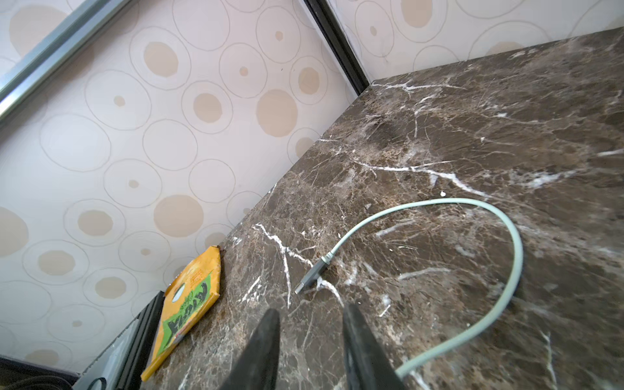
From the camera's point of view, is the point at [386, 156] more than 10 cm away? yep
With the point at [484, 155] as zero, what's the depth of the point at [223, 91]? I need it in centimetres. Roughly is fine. 28 cm
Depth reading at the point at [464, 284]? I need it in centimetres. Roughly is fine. 16 cm
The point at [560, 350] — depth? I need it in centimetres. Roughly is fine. 11 cm
